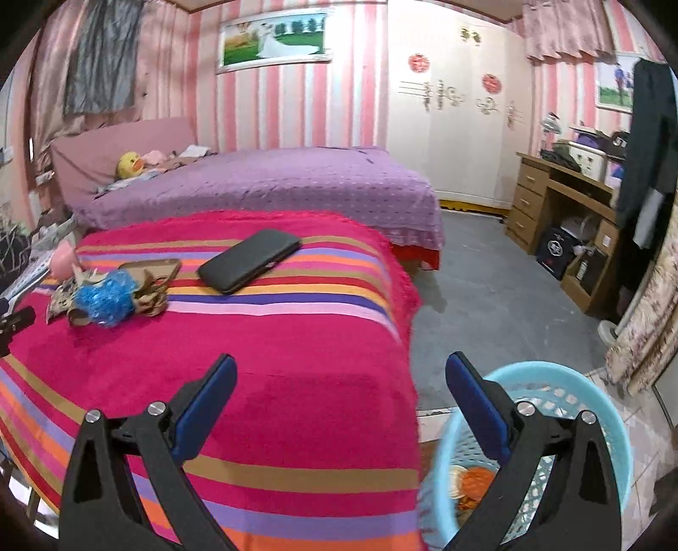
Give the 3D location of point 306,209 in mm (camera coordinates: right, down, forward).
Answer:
(-137, -277, 1019)

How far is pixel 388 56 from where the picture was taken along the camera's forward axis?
5.372ft

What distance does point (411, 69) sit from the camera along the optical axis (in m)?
1.69

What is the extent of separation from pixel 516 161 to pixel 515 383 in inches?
109.31

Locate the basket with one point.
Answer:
(612, 422)

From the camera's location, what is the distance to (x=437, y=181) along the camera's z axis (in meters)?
2.25

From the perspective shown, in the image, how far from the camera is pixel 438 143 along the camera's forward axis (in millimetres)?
2048

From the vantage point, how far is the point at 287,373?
8.33 inches

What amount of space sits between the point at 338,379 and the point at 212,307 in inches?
6.87

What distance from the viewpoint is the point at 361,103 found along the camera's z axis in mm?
2385

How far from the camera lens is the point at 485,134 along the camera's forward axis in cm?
195.2

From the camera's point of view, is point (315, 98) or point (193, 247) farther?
point (315, 98)

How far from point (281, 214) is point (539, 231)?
192.7cm

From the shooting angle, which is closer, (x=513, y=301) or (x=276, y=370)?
(x=276, y=370)

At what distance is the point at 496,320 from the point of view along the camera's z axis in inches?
40.21

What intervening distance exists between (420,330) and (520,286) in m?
0.81

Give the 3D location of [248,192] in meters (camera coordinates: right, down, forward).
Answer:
(-0.374, -0.351, 0.981)
